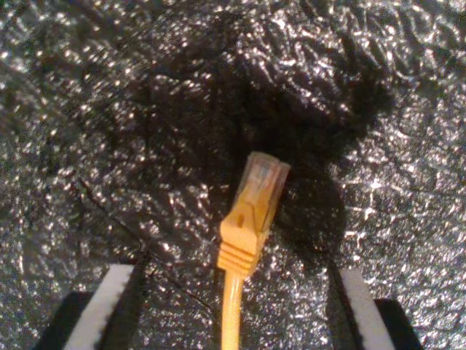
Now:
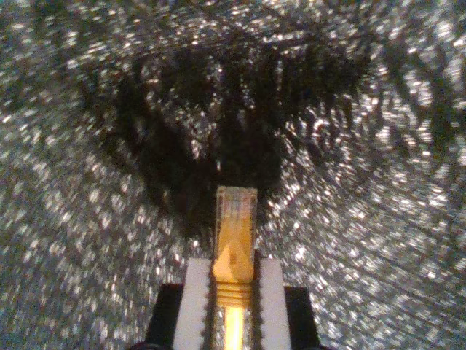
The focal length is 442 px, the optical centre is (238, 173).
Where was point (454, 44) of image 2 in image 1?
out of view
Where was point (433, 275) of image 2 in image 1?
out of view
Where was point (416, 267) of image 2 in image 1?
out of view
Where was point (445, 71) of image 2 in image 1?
out of view
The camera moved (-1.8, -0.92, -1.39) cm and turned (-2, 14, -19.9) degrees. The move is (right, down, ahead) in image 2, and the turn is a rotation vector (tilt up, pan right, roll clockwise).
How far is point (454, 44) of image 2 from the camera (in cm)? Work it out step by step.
Match in image 1: out of view, so can't triangulate
Depth: about 13.4 cm
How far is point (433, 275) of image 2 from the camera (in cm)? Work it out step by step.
Match in image 1: out of view, so can't triangulate
Depth: about 17.8 cm
